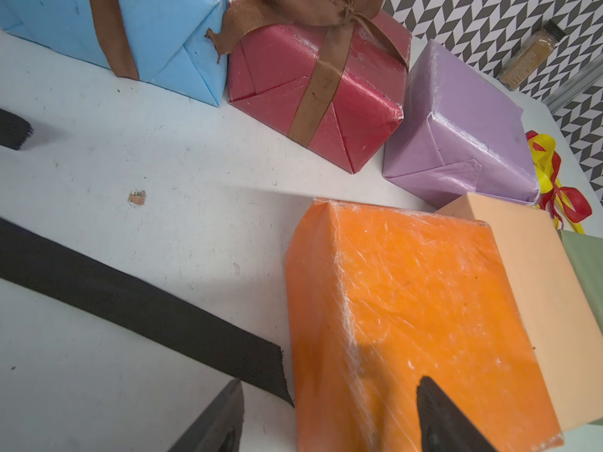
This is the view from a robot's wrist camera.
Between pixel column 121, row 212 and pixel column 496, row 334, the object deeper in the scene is pixel column 121, row 212.
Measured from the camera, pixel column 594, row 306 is 214 millimetres away.
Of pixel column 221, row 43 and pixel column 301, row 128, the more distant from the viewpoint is pixel column 301, row 128.
